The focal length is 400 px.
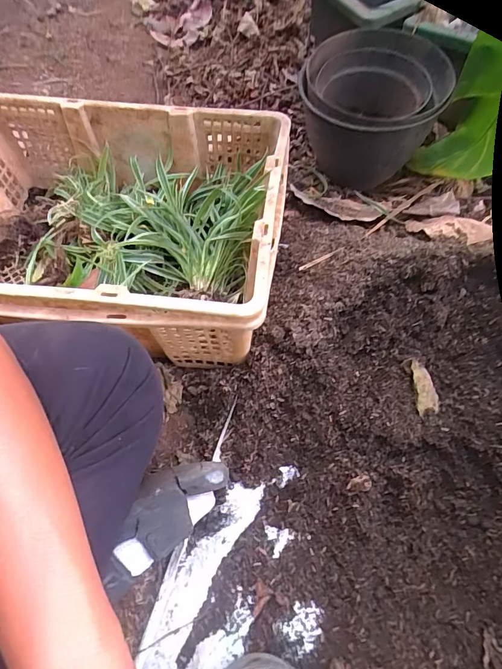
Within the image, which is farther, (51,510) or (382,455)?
(382,455)

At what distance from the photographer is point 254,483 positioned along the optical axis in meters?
0.491

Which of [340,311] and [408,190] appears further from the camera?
[408,190]

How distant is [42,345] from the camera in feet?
1.116

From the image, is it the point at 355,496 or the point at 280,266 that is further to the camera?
the point at 280,266

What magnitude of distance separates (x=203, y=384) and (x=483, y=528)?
37.2cm

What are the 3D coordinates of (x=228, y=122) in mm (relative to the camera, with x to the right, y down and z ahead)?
(-32, -303, 567)

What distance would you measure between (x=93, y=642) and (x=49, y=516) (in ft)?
0.247

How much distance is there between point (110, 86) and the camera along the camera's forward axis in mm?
894

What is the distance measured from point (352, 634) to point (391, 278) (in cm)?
39.8

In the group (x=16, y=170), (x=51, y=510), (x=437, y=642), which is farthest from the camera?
(x=16, y=170)

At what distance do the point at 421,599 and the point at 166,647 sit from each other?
0.889ft

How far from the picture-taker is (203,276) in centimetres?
55.8

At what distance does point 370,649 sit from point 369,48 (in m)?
0.809

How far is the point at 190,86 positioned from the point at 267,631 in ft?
3.160

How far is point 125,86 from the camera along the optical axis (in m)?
0.898

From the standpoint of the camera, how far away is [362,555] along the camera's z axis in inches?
17.25

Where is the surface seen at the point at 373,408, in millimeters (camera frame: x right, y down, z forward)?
(145, 89, 473)

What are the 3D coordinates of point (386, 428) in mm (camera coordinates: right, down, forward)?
(156, 108, 456)

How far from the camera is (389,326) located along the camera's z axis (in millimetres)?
490

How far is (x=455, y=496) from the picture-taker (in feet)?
1.513

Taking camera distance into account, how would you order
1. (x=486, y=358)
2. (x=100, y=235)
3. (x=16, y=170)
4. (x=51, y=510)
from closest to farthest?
(x=51, y=510)
(x=486, y=358)
(x=100, y=235)
(x=16, y=170)

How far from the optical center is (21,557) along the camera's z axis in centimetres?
22.9
